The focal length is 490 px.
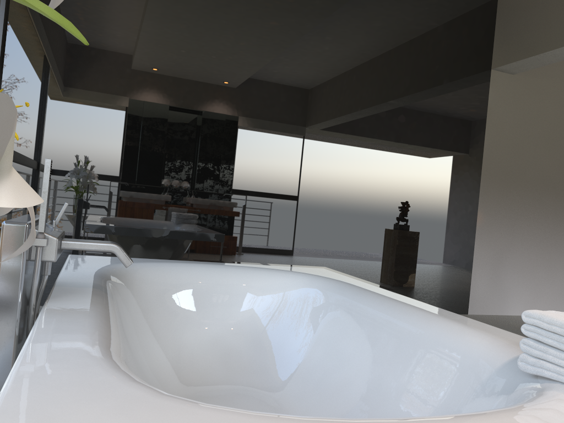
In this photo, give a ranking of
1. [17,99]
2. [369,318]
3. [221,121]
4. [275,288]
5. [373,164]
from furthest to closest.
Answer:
1. [373,164]
2. [221,121]
3. [17,99]
4. [275,288]
5. [369,318]

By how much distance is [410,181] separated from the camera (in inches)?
170

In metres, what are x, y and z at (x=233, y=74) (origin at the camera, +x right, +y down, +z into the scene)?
(-0.37, -1.01, 3.73)

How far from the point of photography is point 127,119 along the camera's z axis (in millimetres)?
3472

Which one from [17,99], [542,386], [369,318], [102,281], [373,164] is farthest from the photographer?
[373,164]

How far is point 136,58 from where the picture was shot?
137 inches

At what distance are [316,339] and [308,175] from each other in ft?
6.59

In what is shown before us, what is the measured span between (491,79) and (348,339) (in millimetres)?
3585

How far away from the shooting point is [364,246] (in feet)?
13.7

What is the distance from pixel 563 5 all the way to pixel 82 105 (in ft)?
12.4

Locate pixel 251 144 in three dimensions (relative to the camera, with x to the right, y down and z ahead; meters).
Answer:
(-0.24, -0.48, 3.80)

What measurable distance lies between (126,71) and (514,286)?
13.1 ft

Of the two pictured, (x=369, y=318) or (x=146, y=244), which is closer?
(x=369, y=318)

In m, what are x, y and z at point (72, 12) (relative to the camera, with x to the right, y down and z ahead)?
(-1.43, -1.32, 3.33)

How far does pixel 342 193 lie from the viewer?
4085mm

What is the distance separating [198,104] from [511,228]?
10.5ft

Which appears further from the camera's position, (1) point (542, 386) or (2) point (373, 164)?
(2) point (373, 164)

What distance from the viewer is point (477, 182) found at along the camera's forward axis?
180 inches

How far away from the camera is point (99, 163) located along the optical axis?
11.2 ft

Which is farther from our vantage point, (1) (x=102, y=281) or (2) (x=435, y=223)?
(2) (x=435, y=223)

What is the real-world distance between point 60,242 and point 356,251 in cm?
304

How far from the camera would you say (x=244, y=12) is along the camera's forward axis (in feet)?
12.3

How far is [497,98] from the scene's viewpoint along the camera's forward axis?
463 cm
